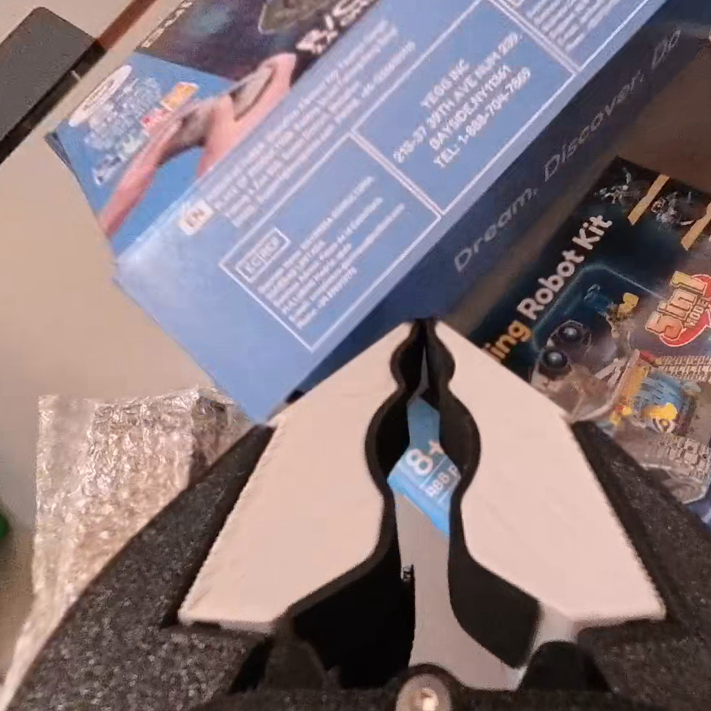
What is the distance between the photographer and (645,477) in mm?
77

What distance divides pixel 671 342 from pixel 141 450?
23.5 cm

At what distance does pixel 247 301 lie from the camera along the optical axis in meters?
0.149

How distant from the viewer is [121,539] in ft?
0.765

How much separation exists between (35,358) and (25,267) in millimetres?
71

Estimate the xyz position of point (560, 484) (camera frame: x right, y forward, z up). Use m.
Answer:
(0.033, 0.077, -0.021)

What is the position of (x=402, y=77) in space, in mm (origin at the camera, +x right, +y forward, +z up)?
(15, 150, 79)

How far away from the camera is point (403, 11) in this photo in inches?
6.03

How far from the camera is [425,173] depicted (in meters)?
0.144

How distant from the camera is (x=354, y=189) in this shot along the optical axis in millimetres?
148

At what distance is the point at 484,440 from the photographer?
0.291 ft

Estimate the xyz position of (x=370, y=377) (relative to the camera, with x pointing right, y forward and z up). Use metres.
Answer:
(0.004, 0.108, -0.005)

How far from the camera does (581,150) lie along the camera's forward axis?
18.5cm

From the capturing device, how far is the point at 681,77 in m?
0.237
